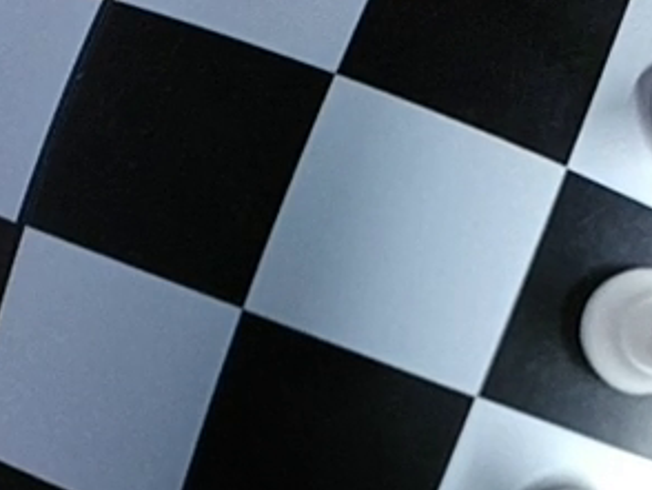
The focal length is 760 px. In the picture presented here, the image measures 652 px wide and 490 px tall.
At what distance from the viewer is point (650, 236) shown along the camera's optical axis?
0.304 feet

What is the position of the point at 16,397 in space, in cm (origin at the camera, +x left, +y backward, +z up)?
(4.2, -9.6, -1.9)

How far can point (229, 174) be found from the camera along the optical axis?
3.74 inches

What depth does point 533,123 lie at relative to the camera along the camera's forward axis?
93mm

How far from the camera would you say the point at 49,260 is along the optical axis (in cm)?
9.6

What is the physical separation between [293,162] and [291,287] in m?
0.015

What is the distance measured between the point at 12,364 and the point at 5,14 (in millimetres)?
47

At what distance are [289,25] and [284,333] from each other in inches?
1.53

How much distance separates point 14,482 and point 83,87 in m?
0.053

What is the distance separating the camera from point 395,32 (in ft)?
0.310

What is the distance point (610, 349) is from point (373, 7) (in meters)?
0.052

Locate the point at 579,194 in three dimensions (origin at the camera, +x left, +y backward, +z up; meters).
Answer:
(-0.032, -0.093, 0.007)

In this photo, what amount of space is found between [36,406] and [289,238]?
41 mm

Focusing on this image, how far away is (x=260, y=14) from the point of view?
0.095 m

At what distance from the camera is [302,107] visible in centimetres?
9.5

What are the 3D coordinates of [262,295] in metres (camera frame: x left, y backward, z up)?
(0.008, -0.095, -0.006)

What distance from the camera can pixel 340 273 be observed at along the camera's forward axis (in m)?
0.094

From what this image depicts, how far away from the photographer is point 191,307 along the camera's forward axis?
9.5 centimetres
